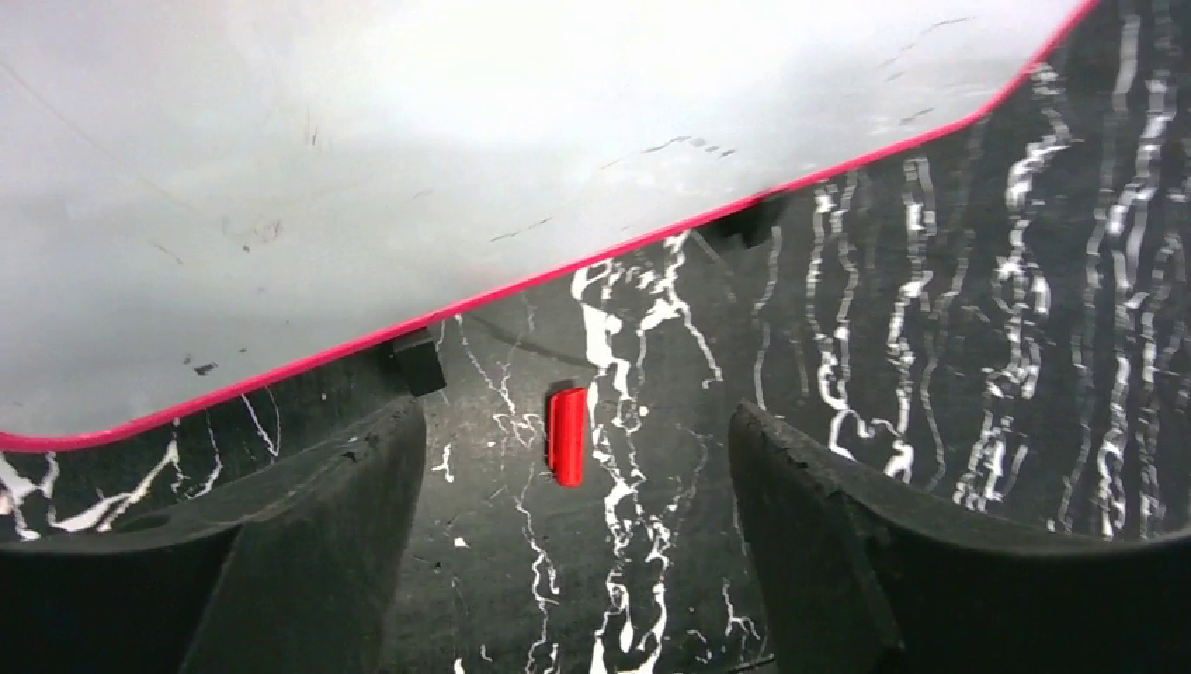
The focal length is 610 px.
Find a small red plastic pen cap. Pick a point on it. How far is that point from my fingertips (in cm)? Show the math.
Where the fingertips would meet: at (574, 415), depth ~ 14.9 cm
Small red plastic pen cap: at (566, 435), depth ~ 25.6 cm
Ahead = object depth - fingertip depth = 25.6 - 14.9 = 10.7 cm
Right of the fingertips ~ -0.5 cm
Down from the fingertips ~ 2.1 cm
Total distance = sqrt(ahead**2 + right**2 + down**2) = sqrt(10.7**2 + (-0.5)**2 + 2.1**2) = 10.9 cm
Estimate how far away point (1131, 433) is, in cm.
44.3
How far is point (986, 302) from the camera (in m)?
0.36
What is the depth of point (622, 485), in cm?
27.9
